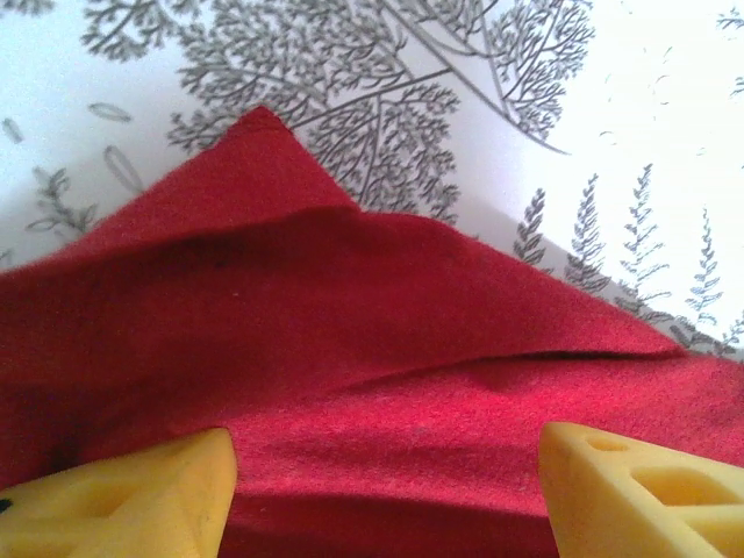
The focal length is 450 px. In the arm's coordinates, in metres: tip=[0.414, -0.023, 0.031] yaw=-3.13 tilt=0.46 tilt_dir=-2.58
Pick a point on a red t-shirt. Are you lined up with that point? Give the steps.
Red t-shirt: at (372, 384)
Spot straight below the gripper: (370, 427)
Offset right in the picture: about 0.001 m
Offset up in the picture: about 0.009 m
Picture right, in the arm's axes = (cos(yaw), sin(yaw)) = (cos(-3.13), sin(-3.13)) = (-1.000, -0.012)
Picture up, in the arm's axes = (-sin(yaw), cos(yaw)) = (0.012, -1.000)
Move = offset right * picture right + offset up * picture up = 0.001 * (-1.000, -0.012) + 0.009 * (0.012, -1.000) = (-0.001, -0.009) m
Target = tip + move = (0.414, -0.023) + (-0.001, -0.009) = (0.413, -0.032) m
Length of the move = sqrt((-0.001)^2 + (-0.009)^2) = 0.009 m
Lined up (within 0.02 m)? 0.009 < 0.02, so yes
